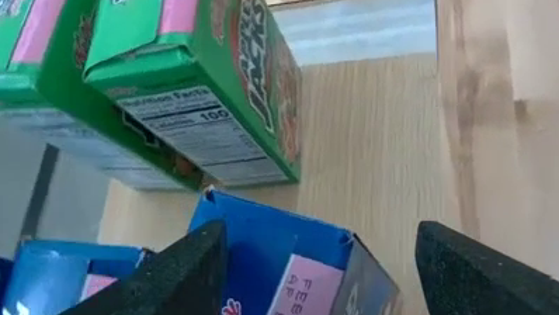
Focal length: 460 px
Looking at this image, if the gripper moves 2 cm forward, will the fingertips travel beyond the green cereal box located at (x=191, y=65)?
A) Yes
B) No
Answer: B) No
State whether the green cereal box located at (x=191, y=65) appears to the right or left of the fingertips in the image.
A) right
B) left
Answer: B) left
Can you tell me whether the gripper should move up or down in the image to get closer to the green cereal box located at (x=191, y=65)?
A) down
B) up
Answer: B) up
